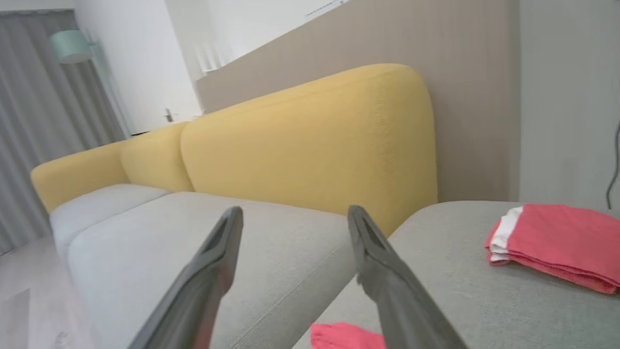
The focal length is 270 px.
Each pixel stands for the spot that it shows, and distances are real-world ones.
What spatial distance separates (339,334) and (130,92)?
2779mm

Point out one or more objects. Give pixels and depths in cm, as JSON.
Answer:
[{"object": "mint lamp shade", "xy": [70, 45], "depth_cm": 215.0}, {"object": "beige ribbed wall panel", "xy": [437, 32], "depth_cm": 74.4}]

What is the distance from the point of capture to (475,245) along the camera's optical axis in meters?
0.408

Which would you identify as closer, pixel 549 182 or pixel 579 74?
pixel 579 74

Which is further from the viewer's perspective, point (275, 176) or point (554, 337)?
point (275, 176)

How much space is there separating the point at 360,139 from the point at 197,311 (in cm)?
61.0

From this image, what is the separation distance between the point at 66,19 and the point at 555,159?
3.908 meters

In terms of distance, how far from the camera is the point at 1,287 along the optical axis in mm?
1439

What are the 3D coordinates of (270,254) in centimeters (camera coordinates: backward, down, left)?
(-53.4, 16.3, 8.0)

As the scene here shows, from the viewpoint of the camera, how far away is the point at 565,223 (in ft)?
1.169

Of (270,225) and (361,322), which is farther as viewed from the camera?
(270,225)

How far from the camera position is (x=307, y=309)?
1.479ft

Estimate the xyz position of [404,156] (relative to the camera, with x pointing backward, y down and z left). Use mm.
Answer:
(-663, -42, -226)

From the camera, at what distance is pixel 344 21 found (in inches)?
35.28

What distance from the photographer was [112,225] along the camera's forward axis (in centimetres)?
95.4

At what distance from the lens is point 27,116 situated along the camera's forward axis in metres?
2.288

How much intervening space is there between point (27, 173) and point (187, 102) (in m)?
1.993

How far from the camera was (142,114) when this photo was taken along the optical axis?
2.297 metres
